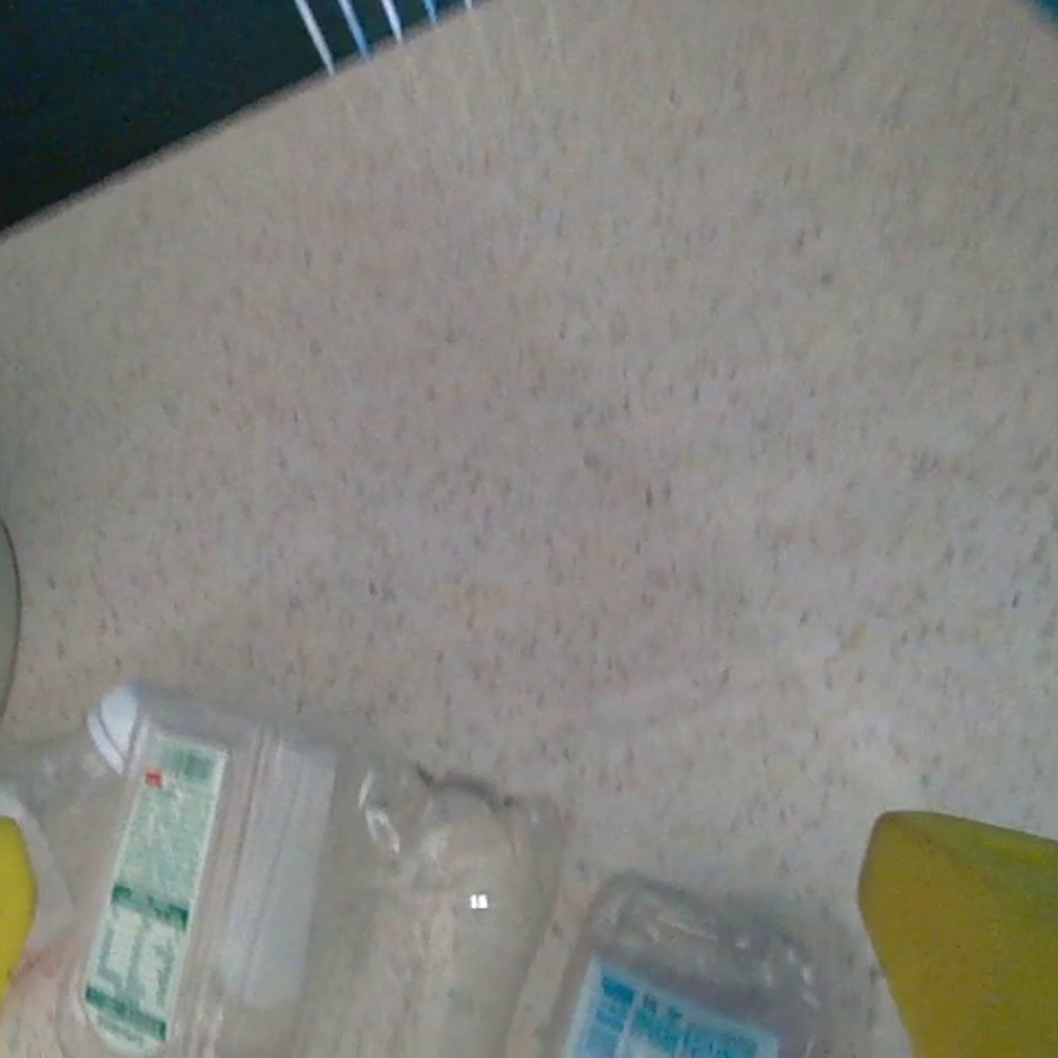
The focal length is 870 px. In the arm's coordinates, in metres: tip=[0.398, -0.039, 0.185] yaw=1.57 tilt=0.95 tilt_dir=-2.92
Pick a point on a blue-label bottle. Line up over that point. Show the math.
Blue-label bottle: at (693, 1003)
Going straight down, the gripper lands at: (598, 914)
Offset right in the picture ≈ 0.019 m
Offset up in the picture ≈ -0.018 m
Picture right, in the arm's axes = (cos(yaw), sin(yaw)) = (cos(1.57), sin(1.57)) = (0.001, 1.000)
Picture up, in the arm's axes = (-sin(yaw), cos(yaw)) = (-1.000, 0.001)
Move = offset right × picture right + offset up × picture up = 0.019 × (0.001, 1.000) + (-0.018) × (-1.000, 0.001) = (0.018, 0.019) m
Goal = tip + move = (0.398, -0.039) + (0.018, 0.019) = (0.416, -0.020) m
Distance to move = √(0.018² + 0.019²) = 0.026 m
Lined up to begin with (within 0.02 m)? 0.026 ≥ 0.02, so no
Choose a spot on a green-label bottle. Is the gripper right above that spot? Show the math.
Green-label bottle: at (175, 884)
Going straight down, the gripper lands at: (598, 914)
Offset right in the picture ≈ -0.103 m
Offset up in the picture ≈ 0.008 m
Picture right, in the arm's axes = (cos(yaw), sin(yaw)) = (cos(1.57), sin(1.57)) = (0.001, 1.000)
Picture up, in the arm's axes = (-sin(yaw), cos(yaw)) = (-1.000, 0.001)
Move = offset right × picture right + offset up × picture up = -0.103 × (0.001, 1.000) + 0.008 × (-1.000, 0.001) = (-0.008, -0.103) m
Goal = tip + move = (0.398, -0.039) + (-0.008, -0.103) = (0.390, -0.142) m
Distance to move = √((-0.008)² + (-0.103)²) = 0.103 m
Lined up (within 0.02 m)? 0.103 ≥ 0.02, so no
